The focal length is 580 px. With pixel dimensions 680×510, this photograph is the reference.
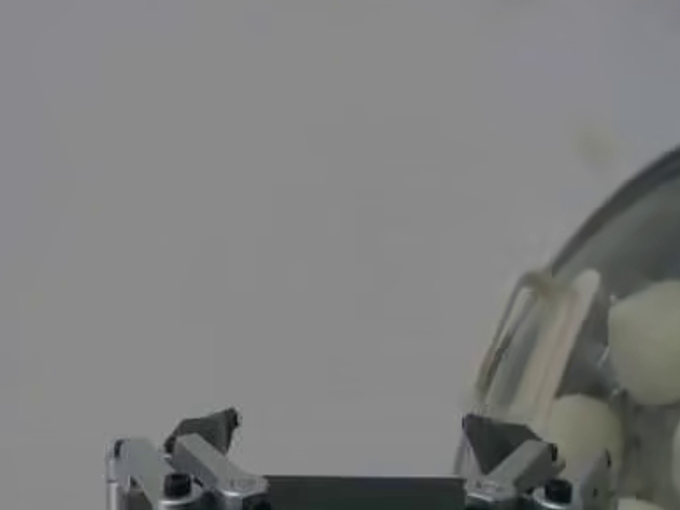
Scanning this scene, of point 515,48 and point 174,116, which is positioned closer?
point 174,116

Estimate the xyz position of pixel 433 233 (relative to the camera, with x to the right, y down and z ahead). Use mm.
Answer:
(102, -23, 643)

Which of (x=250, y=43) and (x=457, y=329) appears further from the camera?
(x=250, y=43)

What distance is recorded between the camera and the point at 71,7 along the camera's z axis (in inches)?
25.53

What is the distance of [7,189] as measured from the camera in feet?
1.959

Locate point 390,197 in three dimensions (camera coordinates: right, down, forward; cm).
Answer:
(5.6, -6.2, 64.5)

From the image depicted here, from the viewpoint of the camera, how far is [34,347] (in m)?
0.563

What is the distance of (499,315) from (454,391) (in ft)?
0.323

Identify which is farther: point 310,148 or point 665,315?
point 310,148

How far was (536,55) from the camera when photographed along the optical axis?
2.317 feet

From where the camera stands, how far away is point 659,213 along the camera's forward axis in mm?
393

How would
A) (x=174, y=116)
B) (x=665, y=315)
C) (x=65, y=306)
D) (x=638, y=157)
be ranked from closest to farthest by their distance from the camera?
(x=665, y=315) < (x=65, y=306) < (x=174, y=116) < (x=638, y=157)

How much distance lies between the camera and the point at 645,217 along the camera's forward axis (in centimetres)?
39.9

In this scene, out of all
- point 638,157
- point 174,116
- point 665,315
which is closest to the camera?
point 665,315

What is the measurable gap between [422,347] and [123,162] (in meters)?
0.376

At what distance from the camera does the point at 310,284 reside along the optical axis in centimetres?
61.3

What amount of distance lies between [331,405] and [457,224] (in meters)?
0.242

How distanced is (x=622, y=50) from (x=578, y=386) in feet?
1.577

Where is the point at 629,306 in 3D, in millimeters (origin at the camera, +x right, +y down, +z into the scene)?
(199, 36, 399)

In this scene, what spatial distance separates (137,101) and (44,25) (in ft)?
0.428

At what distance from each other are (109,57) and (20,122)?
120mm

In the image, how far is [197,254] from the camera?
1.998 feet

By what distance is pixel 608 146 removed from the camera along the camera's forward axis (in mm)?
694
